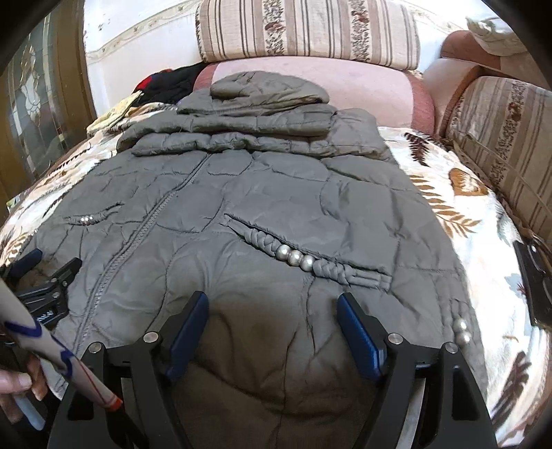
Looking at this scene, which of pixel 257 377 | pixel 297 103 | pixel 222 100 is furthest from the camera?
pixel 222 100

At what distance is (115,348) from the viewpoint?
0.204ft

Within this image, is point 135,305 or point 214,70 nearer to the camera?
point 135,305

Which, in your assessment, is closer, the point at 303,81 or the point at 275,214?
the point at 275,214

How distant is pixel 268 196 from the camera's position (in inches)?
7.59

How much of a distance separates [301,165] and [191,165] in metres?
0.14

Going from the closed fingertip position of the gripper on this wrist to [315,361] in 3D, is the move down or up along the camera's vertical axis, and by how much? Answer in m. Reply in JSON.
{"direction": "down", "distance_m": 0.027}

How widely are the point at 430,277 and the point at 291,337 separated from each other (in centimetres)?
10.4

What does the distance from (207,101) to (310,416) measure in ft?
1.45

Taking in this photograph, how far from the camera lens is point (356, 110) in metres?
0.33

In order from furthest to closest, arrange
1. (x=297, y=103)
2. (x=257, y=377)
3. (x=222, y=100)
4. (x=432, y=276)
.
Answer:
1. (x=222, y=100)
2. (x=297, y=103)
3. (x=432, y=276)
4. (x=257, y=377)

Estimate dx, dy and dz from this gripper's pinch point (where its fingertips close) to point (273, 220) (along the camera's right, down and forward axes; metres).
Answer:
(-0.001, -0.051, 0.037)

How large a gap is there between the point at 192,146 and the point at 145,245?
7.36 inches

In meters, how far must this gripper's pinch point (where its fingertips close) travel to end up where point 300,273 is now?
0.02

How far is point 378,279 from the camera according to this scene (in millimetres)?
123

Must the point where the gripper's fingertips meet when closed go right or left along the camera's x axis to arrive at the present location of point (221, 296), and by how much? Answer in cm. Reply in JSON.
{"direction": "left", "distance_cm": 3.1}

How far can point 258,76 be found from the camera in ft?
1.15

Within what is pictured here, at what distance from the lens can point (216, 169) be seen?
0.24 m

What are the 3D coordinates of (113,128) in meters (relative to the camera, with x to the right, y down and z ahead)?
(-0.575, -0.397, 0.528)

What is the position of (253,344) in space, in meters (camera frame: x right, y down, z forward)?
(-0.011, 0.056, 0.103)

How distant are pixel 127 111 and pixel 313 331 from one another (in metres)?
1.01

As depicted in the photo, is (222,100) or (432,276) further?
(222,100)

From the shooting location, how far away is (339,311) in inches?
4.20

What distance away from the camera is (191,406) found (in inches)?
3.00

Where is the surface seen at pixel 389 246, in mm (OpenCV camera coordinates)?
(87, 6, 141)

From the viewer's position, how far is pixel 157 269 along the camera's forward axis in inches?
5.15

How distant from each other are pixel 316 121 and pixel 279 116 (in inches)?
2.10
